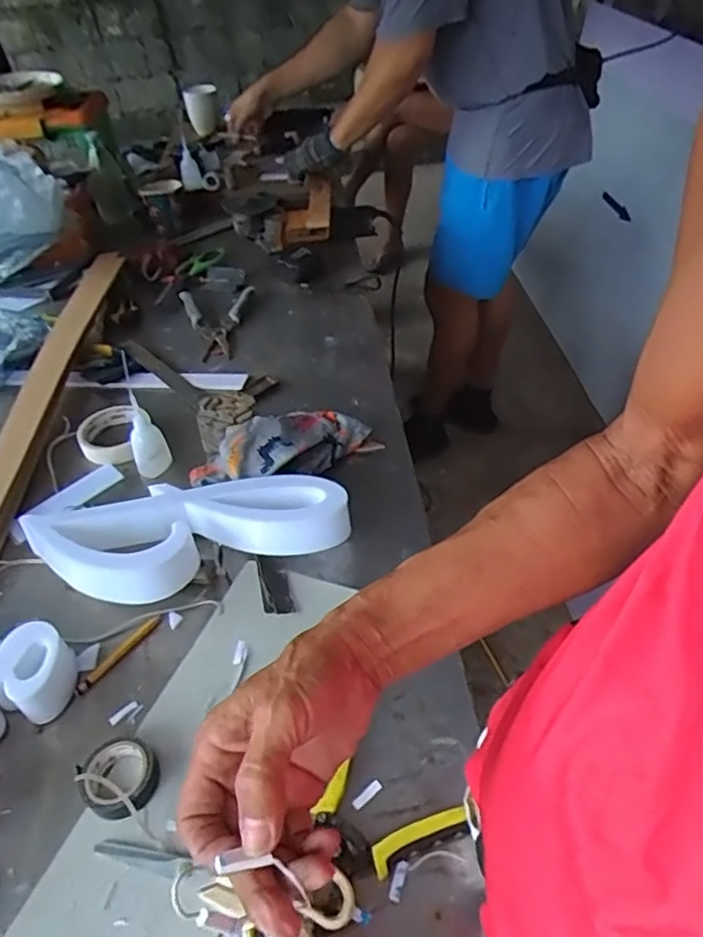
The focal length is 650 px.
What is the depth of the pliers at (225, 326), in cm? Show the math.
Opposite edges: (178, 295), (254, 295)
Actual size parallel to the image plane: about 12.0 cm
Size in pixels = 254 - 178 = 76 px
Distance from the camera = focal length * actual size / size in pixels = 650 * 12.0 / 76 = 102.6 cm
